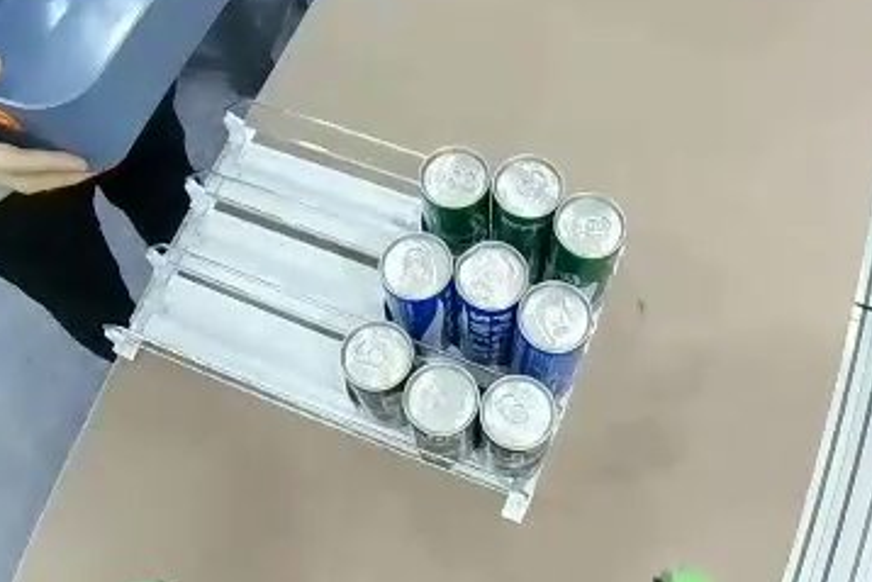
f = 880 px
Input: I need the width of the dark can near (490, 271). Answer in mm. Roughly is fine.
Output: around 42 mm
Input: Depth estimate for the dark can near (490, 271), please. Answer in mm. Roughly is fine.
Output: around 601 mm
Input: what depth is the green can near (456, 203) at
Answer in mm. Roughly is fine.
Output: around 622 mm
